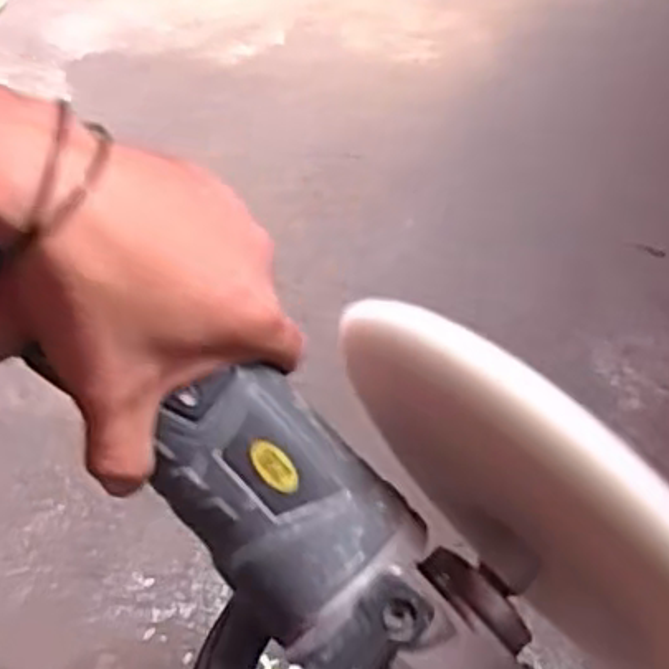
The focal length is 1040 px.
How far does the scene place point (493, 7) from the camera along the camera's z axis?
4.180 ft

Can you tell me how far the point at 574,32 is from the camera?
4.071 feet

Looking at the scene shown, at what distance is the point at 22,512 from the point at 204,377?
44.0 cm

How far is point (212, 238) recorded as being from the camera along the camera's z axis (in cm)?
39.1

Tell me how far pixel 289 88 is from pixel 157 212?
2.660 ft

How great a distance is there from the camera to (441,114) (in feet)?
3.687

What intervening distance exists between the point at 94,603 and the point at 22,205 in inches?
18.37

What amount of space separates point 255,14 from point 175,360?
0.932 meters

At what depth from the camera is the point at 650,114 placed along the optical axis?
3.758 feet

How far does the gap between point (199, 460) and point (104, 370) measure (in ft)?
0.191

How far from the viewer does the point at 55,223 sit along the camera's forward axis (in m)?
0.349

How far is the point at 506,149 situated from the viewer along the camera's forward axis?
1.104 m

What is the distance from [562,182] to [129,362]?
0.790m

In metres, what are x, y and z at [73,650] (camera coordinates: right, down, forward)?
(-0.182, 0.218, 0.719)

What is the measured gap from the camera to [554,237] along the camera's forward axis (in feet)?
3.427

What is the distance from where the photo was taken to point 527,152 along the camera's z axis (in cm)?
110.1

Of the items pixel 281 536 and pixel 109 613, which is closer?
pixel 281 536

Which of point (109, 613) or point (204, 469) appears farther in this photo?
point (109, 613)

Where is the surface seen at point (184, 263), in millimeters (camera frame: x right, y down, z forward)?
(-56, -27, 381)

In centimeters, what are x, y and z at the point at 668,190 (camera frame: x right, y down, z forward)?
(34.1, -14.9, 107.3)
